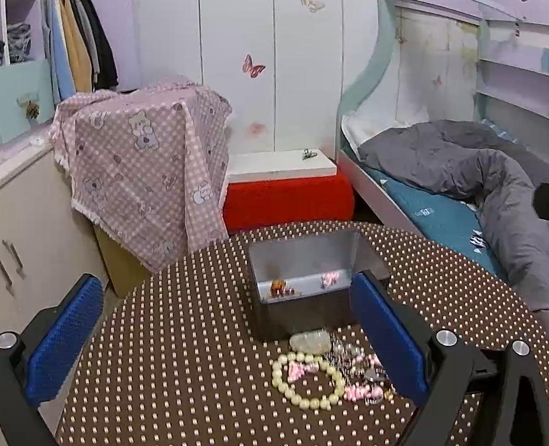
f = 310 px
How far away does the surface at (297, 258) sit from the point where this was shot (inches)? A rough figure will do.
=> That's 15 inches.
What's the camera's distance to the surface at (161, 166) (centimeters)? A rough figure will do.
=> Its depth is about 94 centimeters.
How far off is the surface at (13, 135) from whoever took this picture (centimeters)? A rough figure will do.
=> Around 65 centimeters.
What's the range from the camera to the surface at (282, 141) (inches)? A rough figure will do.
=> That's 68 inches.
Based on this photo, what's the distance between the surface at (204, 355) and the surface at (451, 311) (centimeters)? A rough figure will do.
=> Around 30 centimeters.
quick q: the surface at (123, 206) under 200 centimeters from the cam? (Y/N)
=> Y
